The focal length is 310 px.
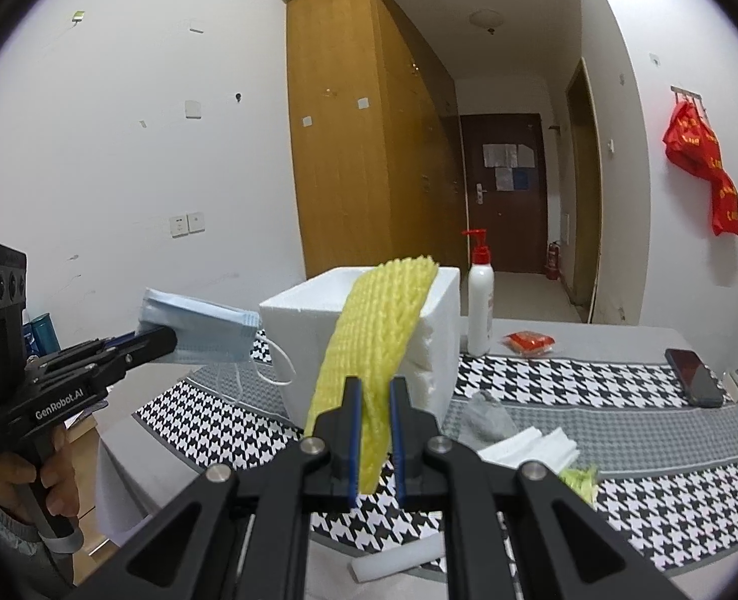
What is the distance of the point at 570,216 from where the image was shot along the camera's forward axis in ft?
8.145

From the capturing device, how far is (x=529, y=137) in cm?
293.6

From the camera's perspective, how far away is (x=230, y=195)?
1.261m

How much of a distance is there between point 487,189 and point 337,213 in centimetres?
256.6

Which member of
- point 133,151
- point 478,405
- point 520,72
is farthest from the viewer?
point 520,72

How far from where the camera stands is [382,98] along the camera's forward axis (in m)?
1.303

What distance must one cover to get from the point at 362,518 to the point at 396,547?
0.047 meters

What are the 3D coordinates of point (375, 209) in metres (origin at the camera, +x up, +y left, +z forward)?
(0.456, -0.032, 1.513)

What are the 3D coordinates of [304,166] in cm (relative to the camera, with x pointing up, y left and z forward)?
(74.9, 36.4, 159.7)

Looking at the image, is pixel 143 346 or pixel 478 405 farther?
pixel 478 405

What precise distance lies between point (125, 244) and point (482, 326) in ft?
3.753

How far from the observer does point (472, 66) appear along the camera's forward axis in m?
2.593

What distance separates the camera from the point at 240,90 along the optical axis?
117.8 centimetres

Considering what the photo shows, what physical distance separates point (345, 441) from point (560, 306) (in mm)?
2930

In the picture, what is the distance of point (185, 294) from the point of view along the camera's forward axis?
1105 mm

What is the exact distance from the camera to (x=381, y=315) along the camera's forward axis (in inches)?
5.20

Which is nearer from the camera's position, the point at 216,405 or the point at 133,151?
the point at 216,405

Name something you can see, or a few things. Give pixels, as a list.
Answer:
- yellow foam net (374, 345)
